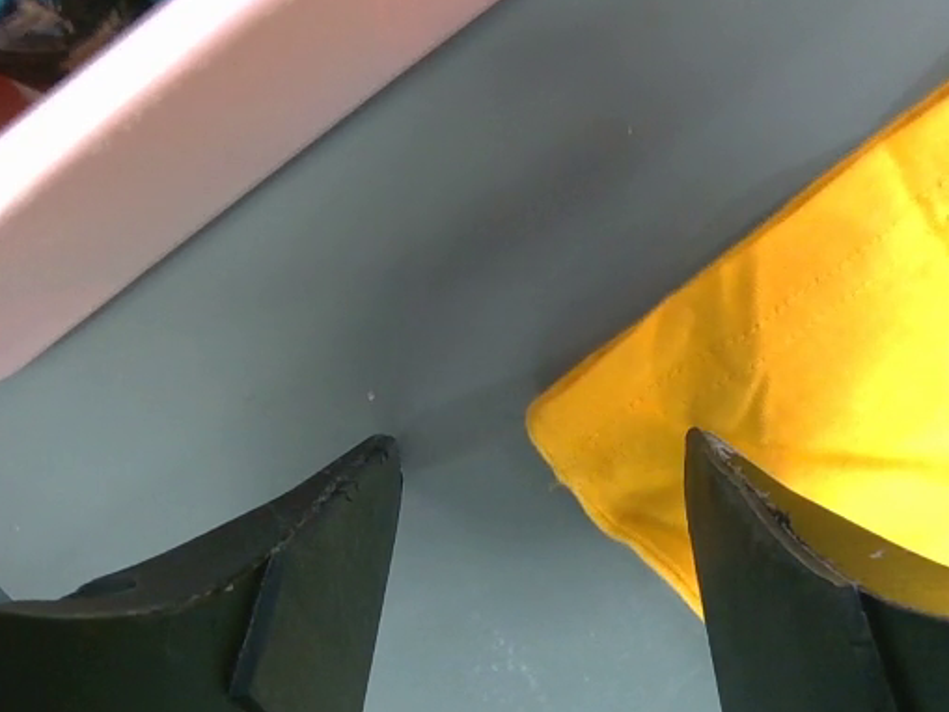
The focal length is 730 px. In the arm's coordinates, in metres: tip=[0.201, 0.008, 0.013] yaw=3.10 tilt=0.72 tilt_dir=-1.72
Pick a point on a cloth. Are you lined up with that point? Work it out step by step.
Cloth: at (903, 347)
Going straight down, the gripper lands at: (538, 450)
Offset right in the image ≈ 0.073 m
Offset up in the image ≈ 0.021 m
Image right, in the arm's axes = (cos(yaw), sin(yaw)) = (cos(3.10), sin(3.10)) = (-0.999, 0.042)
Image up, in the arm's axes = (-sin(yaw), cos(yaw)) = (-0.042, -0.999)
Move = offset right × image right + offset up × image up = 0.073 × (-0.999, 0.042) + 0.021 × (-0.042, -0.999) = (-0.074, -0.018) m
Target = tip + move = (0.201, 0.008) + (-0.074, -0.018) = (0.127, -0.010) m
Distance to move = √((-0.074)² + (-0.018)²) = 0.076 m
Lined up (within 0.02 m)? 0.076 ≥ 0.02, so no
